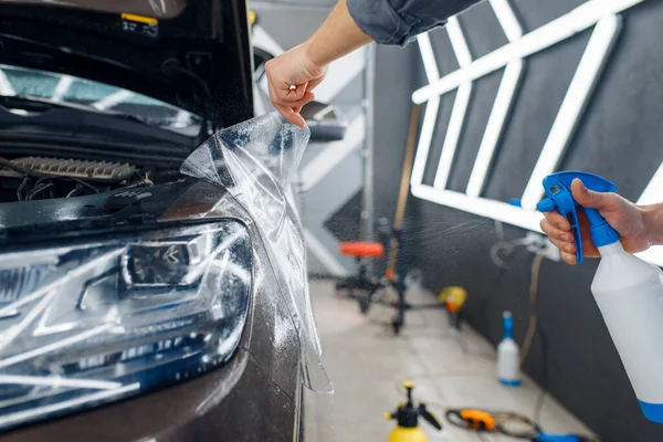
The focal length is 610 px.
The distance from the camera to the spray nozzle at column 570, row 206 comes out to 35.8 in.
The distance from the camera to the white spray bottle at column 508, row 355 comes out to 86.1 in.
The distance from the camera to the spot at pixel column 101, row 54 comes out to 55.6 in.
